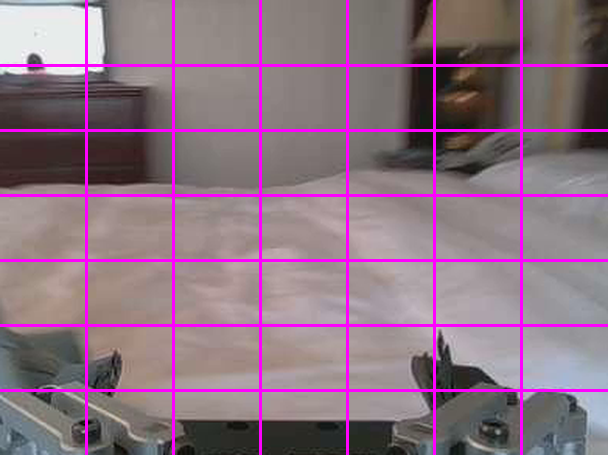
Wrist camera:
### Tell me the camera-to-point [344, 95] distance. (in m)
3.771

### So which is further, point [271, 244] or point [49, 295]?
point [271, 244]

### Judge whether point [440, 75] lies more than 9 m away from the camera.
No.

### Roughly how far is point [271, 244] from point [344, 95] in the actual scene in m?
2.776

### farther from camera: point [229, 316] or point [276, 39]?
point [276, 39]

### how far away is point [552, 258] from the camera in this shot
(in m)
0.859

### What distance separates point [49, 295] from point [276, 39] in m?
3.042

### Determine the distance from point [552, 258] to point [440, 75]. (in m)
3.030

